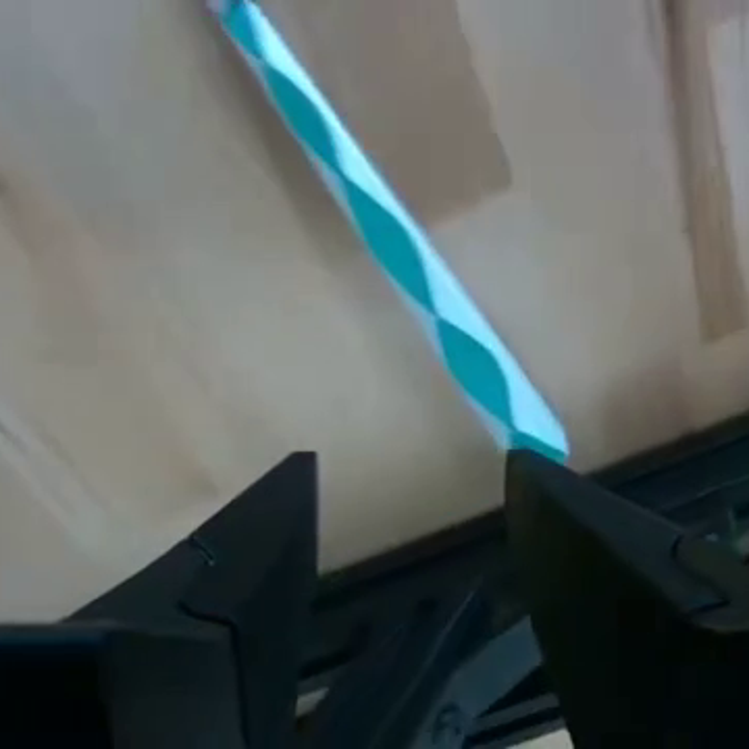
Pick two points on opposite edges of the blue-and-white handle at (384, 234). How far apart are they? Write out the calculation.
True span: about 1.1 cm
Edges: (367, 247), (409, 217)
Apparent span = sqrt((409 - 367)^2 + (247 - 217)^2) = 52 px
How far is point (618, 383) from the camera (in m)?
0.17
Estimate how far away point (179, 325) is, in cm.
15.1
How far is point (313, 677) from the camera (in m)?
0.18
